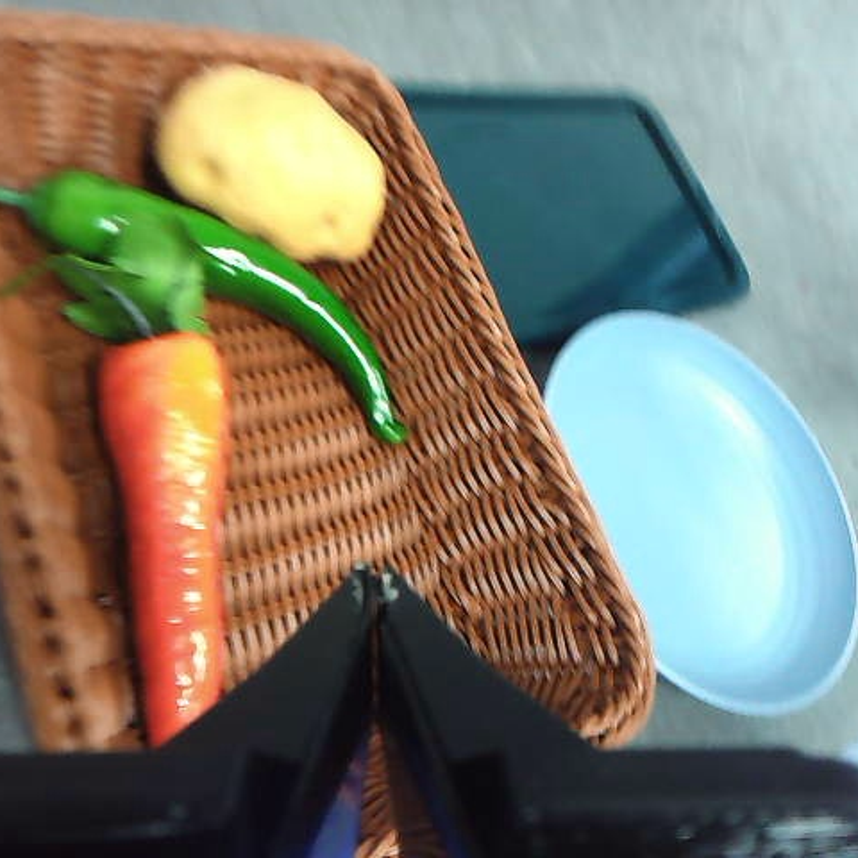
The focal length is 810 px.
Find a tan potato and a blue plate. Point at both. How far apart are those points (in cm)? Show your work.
Tan potato: at (251, 143), depth ≈ 29.3 cm
Blue plate: at (705, 472), depth ≈ 43.0 cm
Offset across the image ≈ 25.3 cm
Depth offset = 43.0 − 29.3 = 13.7 cm
Total distance = √(offset across the image² + depth offset²) = √(25.3² + 13.7²) = 28.8 cm
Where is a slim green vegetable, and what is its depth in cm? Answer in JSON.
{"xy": [88, 213], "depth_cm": 28.5}
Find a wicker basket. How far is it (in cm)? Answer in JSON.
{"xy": [0, 97], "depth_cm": 28.6}
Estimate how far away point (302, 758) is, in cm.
7.5
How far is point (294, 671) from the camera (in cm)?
9.5
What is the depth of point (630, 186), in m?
0.509
